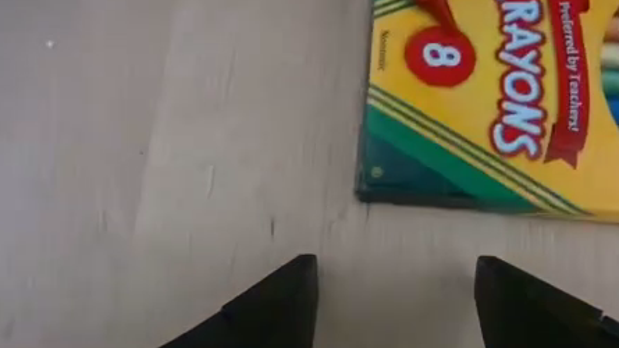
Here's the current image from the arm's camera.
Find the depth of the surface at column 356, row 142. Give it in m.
about 0.114 metres

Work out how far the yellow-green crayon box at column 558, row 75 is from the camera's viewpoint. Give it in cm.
about 11.0 centimetres

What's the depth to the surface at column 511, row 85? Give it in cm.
about 11.0 centimetres

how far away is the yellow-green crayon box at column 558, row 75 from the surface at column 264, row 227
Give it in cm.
about 8.3 centimetres

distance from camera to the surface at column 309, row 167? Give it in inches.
about 4.4 inches

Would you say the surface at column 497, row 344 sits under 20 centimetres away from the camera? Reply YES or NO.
YES

